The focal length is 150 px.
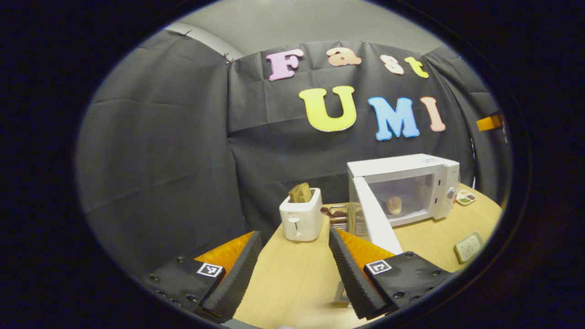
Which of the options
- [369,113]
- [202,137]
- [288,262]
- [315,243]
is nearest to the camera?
[288,262]

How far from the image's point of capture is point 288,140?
845mm

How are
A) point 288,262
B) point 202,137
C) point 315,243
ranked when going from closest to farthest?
point 288,262 → point 315,243 → point 202,137

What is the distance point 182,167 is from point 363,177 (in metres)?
0.76

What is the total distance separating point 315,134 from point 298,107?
21.7cm

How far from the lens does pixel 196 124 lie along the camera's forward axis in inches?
25.23

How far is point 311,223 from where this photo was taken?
1.575 feet

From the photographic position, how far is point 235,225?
31.25 inches

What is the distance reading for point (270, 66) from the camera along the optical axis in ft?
2.79

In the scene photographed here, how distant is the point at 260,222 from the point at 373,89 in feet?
4.34

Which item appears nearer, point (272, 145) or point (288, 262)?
point (288, 262)

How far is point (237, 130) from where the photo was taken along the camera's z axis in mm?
879

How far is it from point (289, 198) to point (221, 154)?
0.51 metres

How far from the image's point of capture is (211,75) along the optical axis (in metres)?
0.69

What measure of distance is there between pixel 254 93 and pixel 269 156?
518mm

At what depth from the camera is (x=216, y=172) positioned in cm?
74.2

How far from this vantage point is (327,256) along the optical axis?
0.39 meters

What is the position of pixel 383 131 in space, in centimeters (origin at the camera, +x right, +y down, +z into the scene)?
(58.3, -25.7, 77.1)

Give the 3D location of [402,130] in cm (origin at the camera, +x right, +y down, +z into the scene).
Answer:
(74.3, -28.2, 74.0)

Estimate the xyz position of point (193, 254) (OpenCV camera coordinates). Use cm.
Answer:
(-51.0, 51.4, 49.6)

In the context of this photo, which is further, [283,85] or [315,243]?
[283,85]

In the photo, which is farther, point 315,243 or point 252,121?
point 252,121

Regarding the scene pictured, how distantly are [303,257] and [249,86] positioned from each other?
1.16 metres
